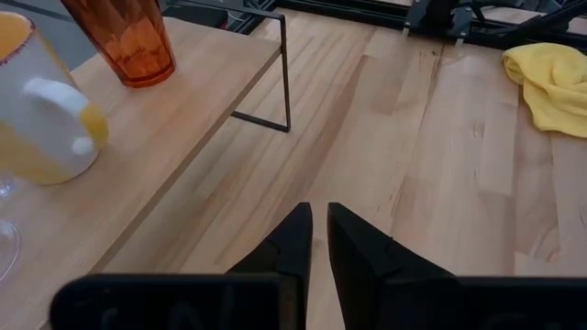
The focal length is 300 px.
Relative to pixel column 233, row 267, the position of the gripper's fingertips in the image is higher.
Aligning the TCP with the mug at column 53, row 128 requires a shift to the left.
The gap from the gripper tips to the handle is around 7.0in.
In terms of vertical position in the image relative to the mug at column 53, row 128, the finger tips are further down.
